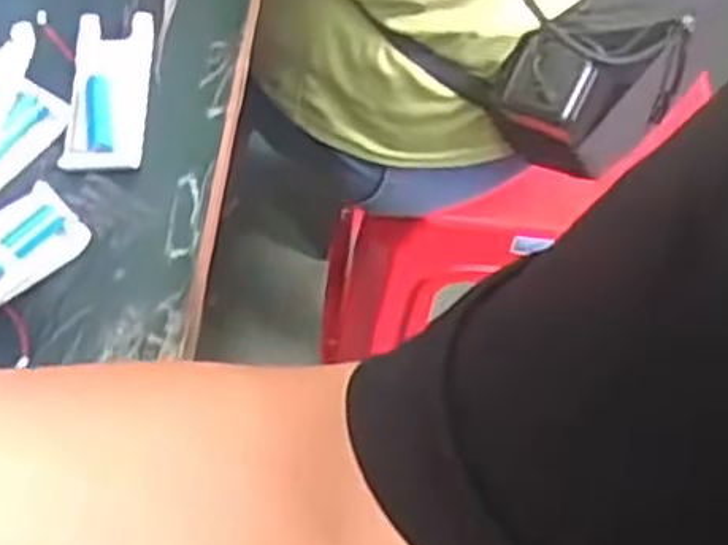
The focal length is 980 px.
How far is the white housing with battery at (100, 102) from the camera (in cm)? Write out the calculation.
Edge pixels: (137, 11), (120, 171)
True size ≈ 8.3 cm
Size in pixels = sqrt((137 - 120)^2 + (171 - 11)^2) = 161 px
Distance from the camera = focal length * true size / size in pixels = 980 * 8.3 / 161 = 50.5 cm
